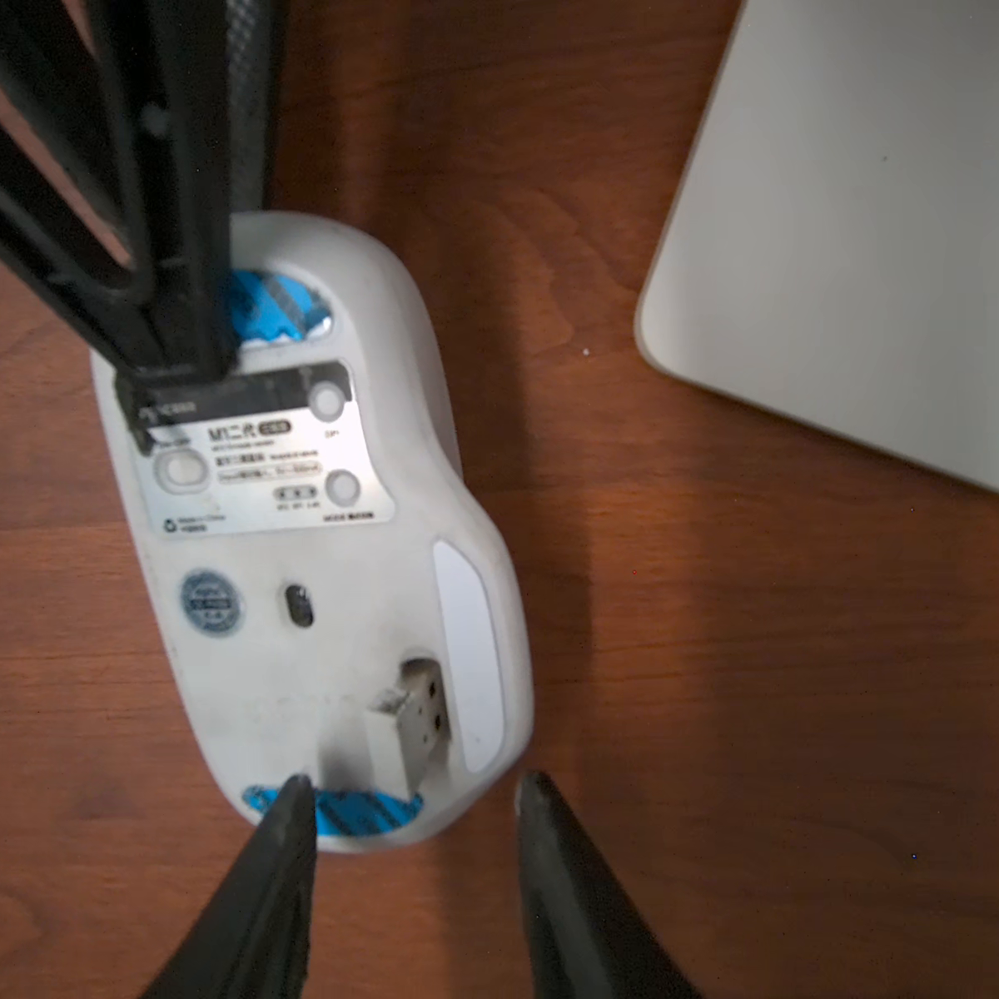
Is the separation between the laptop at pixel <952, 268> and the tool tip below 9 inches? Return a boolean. True
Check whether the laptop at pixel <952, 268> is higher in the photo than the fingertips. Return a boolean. True
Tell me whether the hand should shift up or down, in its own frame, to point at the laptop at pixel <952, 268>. Up
